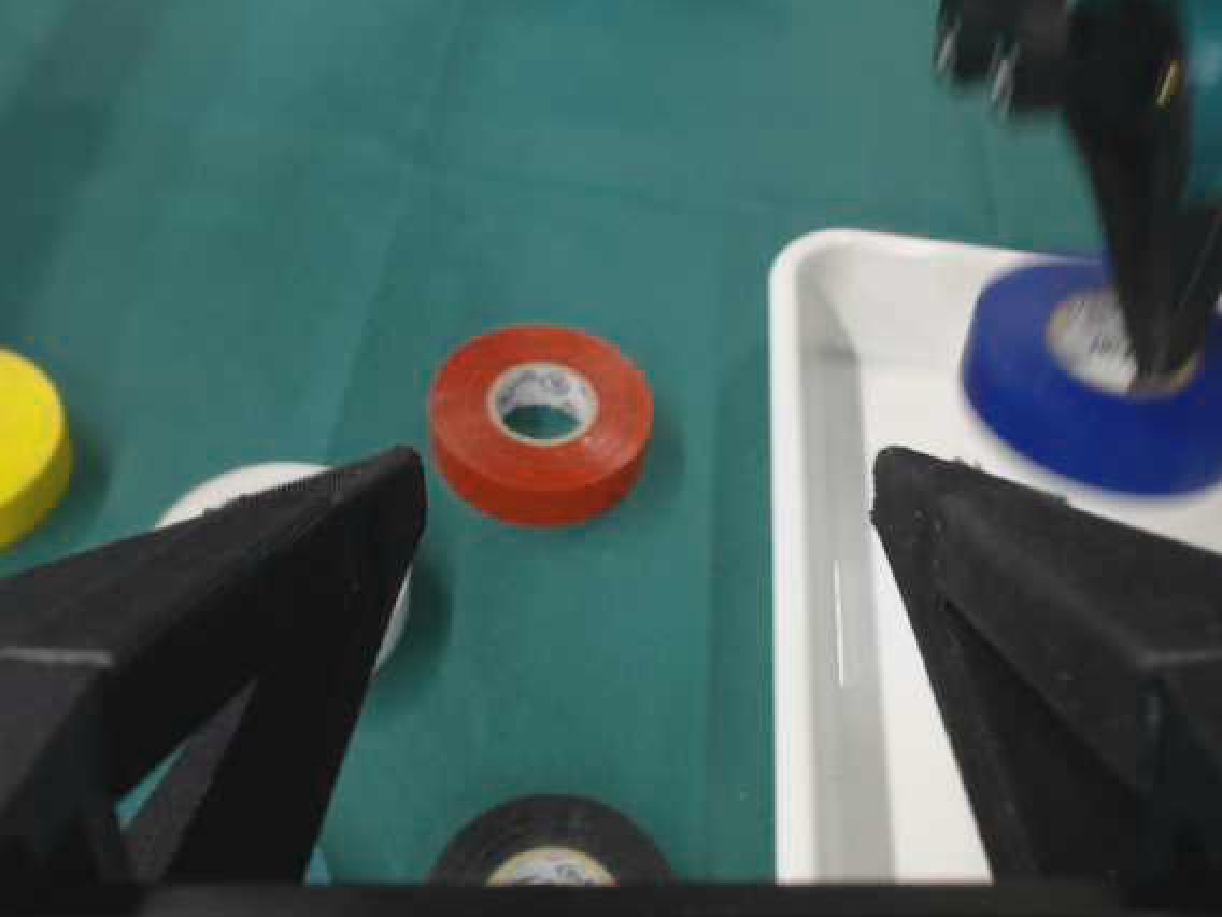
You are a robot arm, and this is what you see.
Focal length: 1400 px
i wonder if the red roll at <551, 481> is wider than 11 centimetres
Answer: Nope
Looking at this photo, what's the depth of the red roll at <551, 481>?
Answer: The depth is 43.5 centimetres.
